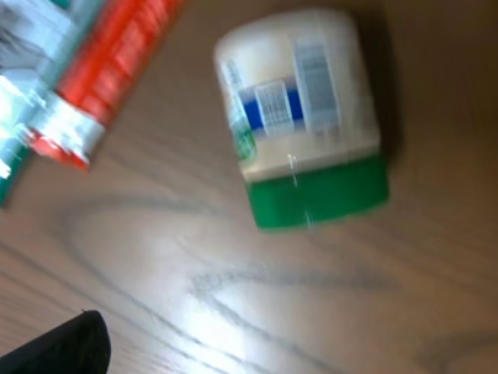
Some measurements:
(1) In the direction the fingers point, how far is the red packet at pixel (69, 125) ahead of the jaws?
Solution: 144mm
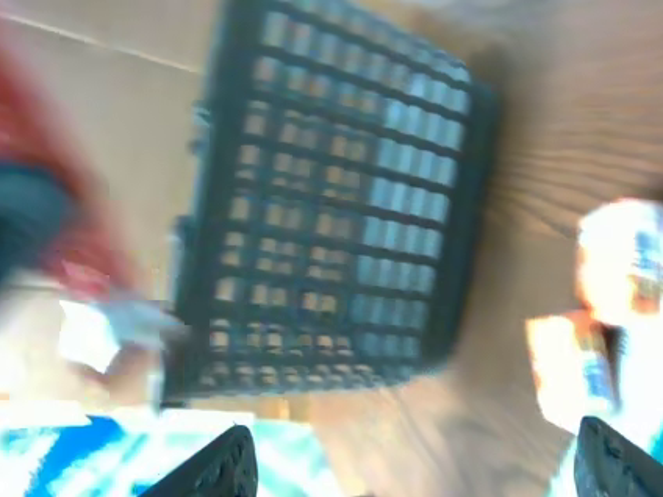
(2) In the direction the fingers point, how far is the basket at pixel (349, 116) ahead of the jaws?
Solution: 395mm
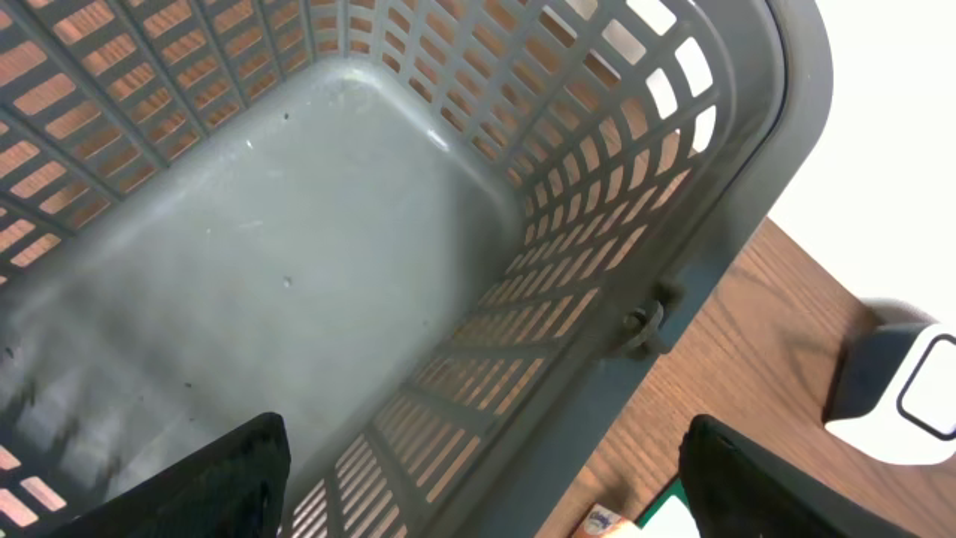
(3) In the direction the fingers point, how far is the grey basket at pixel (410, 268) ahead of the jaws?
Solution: 278mm
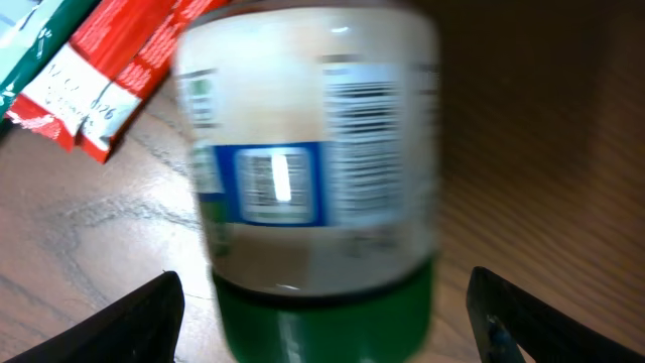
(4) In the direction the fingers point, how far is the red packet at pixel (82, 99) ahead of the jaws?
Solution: 38mm
